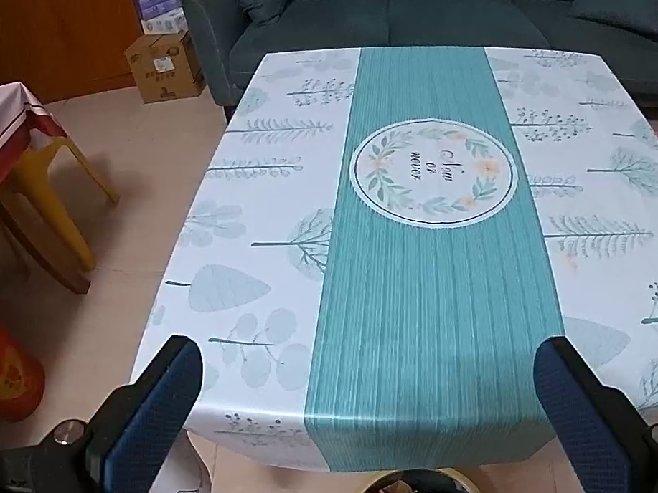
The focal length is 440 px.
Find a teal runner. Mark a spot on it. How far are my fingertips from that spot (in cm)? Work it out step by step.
Where the fingertips would meet: at (362, 337), depth: about 13.1 cm
Teal runner: at (434, 324), depth: about 38.2 cm
Ahead = object depth - fingertip depth = 38.2 - 13.1 = 25.1 cm
Right of the fingertips: about 6.4 cm
Down from the fingertips: about 5.6 cm
Straight-line distance = sqrt(ahead^2 + right^2 + down^2) = sqrt(25.1^2 + 6.4^2 + 5.6^2) = 26.5 cm
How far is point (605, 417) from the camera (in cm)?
7.5
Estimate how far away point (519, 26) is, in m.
1.457
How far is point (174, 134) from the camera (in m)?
1.769
